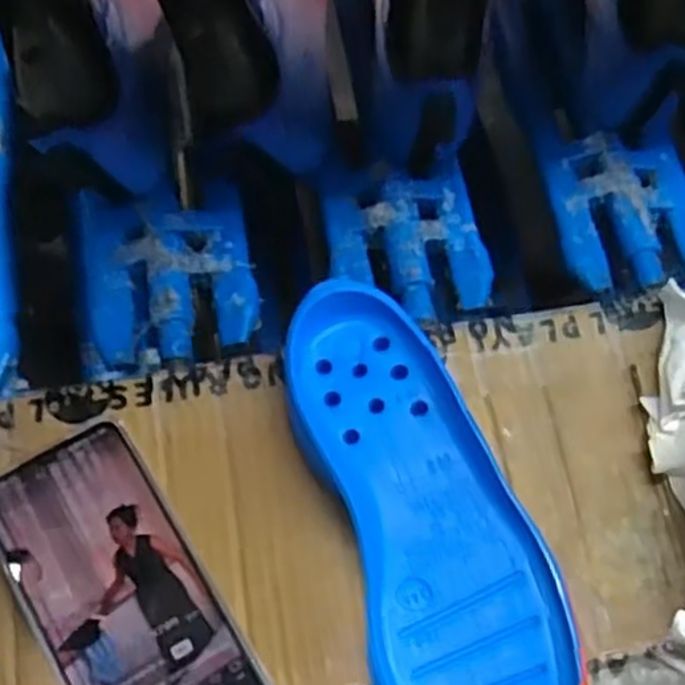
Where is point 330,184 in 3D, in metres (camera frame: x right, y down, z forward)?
(-0.006, -0.095, 0.541)

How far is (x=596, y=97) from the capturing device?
55.0 centimetres

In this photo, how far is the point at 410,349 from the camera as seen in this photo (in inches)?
16.26

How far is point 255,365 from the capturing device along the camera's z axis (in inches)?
17.48

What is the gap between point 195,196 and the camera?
21.28 inches

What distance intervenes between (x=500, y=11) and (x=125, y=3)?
9.58 inches

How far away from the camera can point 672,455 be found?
389 mm

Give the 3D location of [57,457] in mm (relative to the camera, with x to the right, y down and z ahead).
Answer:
(-135, 56, 414)

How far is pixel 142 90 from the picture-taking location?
52.1 cm

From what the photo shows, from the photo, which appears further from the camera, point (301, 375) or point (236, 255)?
point (236, 255)

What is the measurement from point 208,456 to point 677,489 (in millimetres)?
228

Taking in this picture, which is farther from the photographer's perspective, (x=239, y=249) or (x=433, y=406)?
(x=239, y=249)

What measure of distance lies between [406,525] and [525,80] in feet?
1.113

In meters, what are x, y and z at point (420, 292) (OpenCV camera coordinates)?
(0.046, -0.028, 0.497)

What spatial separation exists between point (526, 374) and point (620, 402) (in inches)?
1.97

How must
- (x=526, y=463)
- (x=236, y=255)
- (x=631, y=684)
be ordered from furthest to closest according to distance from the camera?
(x=236, y=255) → (x=526, y=463) → (x=631, y=684)

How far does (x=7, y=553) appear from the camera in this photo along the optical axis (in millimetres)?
392

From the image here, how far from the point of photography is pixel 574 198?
1.744 feet

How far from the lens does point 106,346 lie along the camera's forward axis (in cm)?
49.3

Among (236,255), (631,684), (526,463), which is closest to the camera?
(631,684)

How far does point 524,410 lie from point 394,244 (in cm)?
14.0

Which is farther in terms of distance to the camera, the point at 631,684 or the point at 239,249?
the point at 239,249

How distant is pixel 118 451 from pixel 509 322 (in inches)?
8.19
